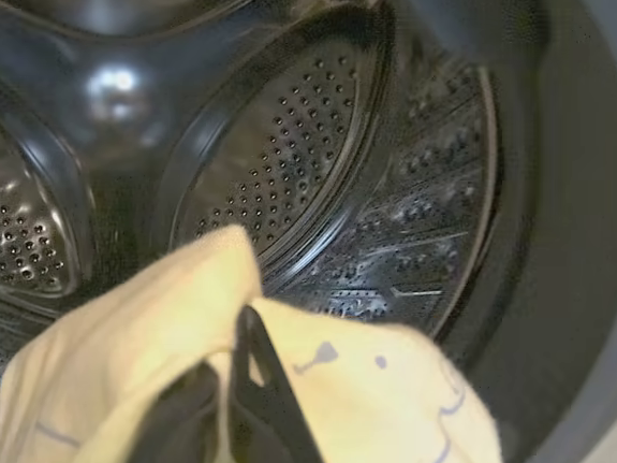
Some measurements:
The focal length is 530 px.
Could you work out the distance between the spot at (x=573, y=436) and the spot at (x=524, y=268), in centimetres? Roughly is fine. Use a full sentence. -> The spot at (x=573, y=436) and the spot at (x=524, y=268) sit about 6 centimetres from each other.
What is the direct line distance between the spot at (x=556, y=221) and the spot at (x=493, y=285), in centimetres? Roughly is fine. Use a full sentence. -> Taking depth into account, the spot at (x=556, y=221) and the spot at (x=493, y=285) are 5 centimetres apart.
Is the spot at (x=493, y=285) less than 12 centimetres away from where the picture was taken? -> no
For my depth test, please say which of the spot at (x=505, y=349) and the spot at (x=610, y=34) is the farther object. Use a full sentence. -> Comparing how far the spot at (x=505, y=349) and the spot at (x=610, y=34) are from the camera, the farther is the spot at (x=505, y=349).
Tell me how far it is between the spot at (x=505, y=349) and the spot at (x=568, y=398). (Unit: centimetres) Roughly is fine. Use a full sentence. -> Going straight from the spot at (x=505, y=349) to the spot at (x=568, y=398) covers 3 centimetres.
